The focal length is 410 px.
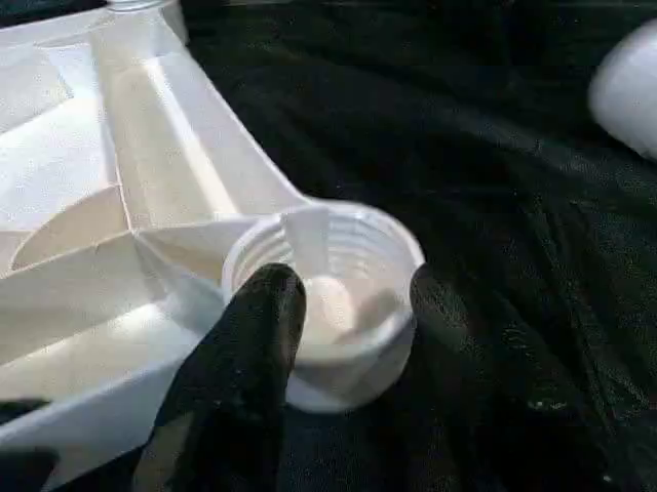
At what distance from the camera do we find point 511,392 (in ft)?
0.216

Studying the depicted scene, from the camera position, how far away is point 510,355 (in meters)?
0.073

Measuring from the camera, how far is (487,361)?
73 millimetres

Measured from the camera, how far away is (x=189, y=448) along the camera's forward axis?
5.9 cm

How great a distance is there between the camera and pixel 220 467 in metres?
0.064

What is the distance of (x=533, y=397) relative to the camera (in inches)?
2.53

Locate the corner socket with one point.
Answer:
(338, 268)

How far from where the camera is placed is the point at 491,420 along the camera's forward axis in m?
0.069
